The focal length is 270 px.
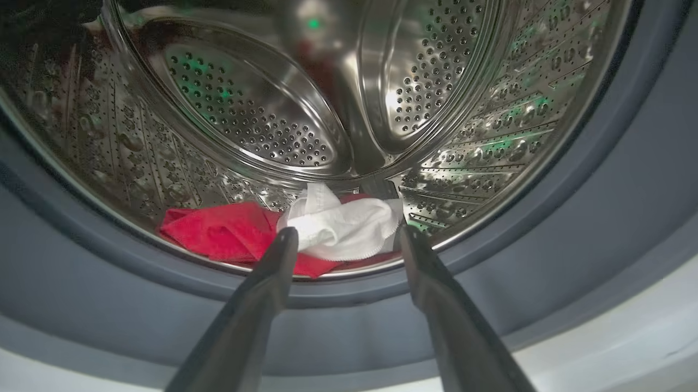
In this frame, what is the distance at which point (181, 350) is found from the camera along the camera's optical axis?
0.16 metres

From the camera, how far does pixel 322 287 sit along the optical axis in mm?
202

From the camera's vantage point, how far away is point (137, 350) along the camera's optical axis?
151 millimetres

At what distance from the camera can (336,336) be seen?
178 millimetres

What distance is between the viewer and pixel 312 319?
0.19m

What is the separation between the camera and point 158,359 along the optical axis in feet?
0.51

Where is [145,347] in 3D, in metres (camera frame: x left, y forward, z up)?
(0.124, 0.155, -0.082)

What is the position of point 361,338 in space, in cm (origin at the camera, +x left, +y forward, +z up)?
(-0.7, 17.6, -8.5)

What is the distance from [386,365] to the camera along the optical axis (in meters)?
0.16

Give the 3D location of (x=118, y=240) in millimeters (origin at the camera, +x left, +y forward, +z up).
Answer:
(167, 185, -21)

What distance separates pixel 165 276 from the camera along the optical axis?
19.0cm

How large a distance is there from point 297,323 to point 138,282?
11.4cm

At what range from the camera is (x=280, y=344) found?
0.578 ft
